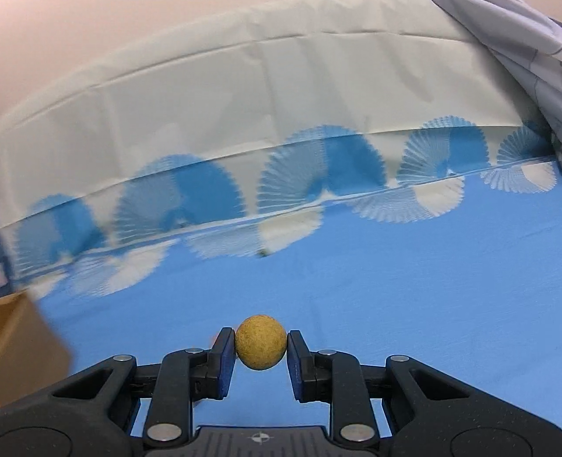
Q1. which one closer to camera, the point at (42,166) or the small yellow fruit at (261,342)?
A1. The small yellow fruit at (261,342)

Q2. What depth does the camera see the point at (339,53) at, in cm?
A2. 58.4 centimetres

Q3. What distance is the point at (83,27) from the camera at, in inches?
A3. 23.3 inches

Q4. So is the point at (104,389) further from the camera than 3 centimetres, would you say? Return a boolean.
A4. True

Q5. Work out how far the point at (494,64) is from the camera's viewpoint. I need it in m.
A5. 0.599 metres

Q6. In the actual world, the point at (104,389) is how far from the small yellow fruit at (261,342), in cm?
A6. 6.7 centimetres

